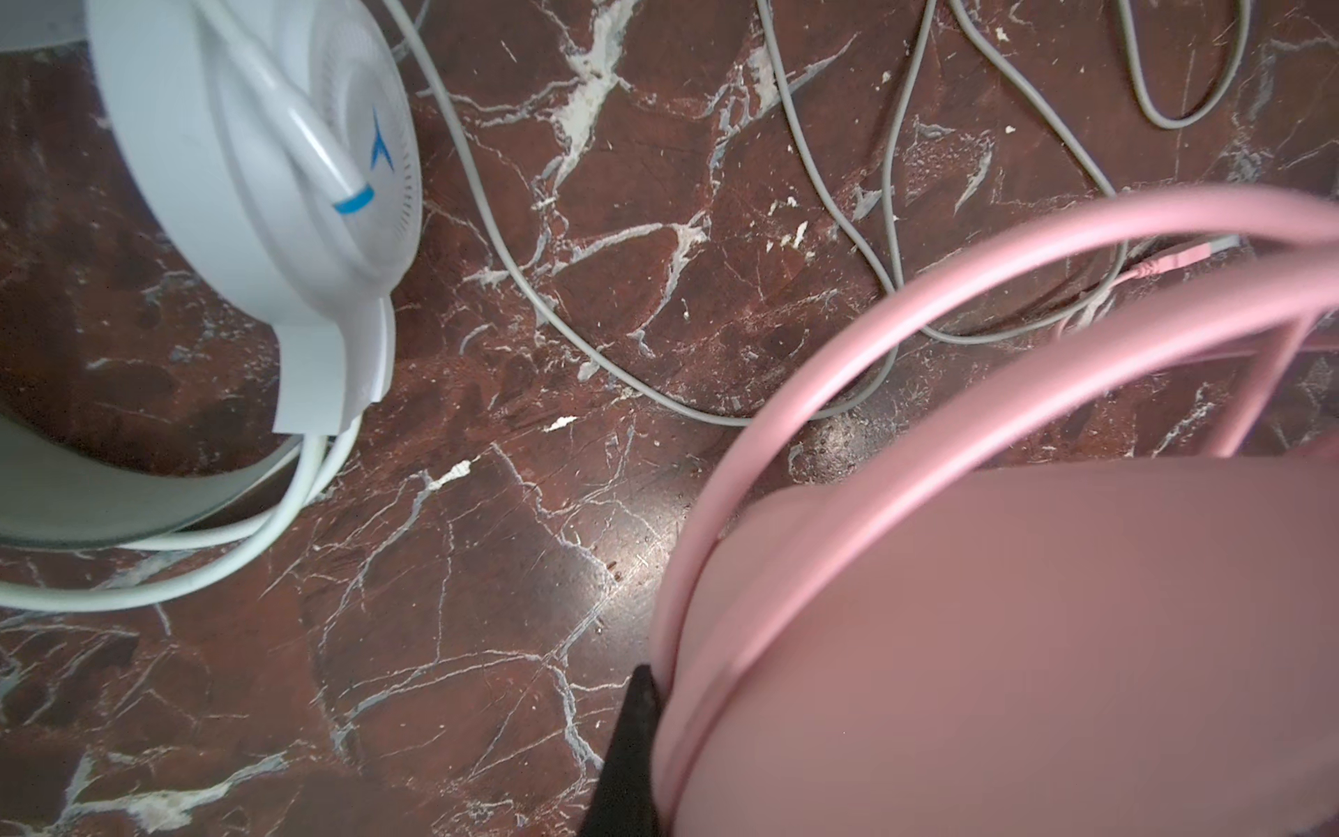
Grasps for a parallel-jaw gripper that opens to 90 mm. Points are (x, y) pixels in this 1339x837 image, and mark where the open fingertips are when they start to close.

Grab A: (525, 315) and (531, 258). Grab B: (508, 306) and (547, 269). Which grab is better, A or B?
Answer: B

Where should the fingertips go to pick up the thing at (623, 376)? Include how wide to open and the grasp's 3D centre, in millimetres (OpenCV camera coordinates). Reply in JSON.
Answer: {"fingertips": [[543, 352], [587, 306]], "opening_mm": 28, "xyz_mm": [-46, -37, 210]}

